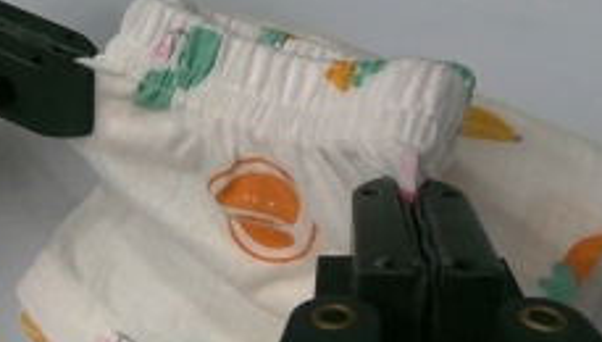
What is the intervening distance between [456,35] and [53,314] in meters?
0.154

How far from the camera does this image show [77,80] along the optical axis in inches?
5.74

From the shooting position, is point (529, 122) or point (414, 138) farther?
point (529, 122)

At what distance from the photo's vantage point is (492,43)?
0.583 ft

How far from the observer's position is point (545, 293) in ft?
0.420

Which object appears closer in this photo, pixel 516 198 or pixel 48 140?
pixel 516 198

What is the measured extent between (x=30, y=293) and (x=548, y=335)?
16.9cm

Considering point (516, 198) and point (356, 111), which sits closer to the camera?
point (356, 111)

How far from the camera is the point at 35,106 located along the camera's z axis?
0.153 m

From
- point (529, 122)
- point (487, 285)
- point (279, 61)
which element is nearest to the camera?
point (487, 285)

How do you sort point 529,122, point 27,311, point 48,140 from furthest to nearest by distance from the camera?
point 48,140, point 27,311, point 529,122

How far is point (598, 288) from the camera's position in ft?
0.417

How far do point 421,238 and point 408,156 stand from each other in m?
0.027

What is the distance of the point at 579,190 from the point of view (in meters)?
0.138

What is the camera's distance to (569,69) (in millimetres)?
161

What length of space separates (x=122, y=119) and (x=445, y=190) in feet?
0.273

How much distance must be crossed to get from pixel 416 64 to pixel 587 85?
7.0 cm

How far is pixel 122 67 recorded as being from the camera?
141mm

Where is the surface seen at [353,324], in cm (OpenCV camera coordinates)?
(0.7, 1.9, 6.9)

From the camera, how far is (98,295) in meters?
0.179

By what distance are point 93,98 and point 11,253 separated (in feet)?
0.320

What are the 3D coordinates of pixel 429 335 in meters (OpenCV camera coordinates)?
(0.018, 0.022, 0.076)

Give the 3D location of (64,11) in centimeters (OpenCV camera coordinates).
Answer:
(-11.5, -7.8, 29.1)
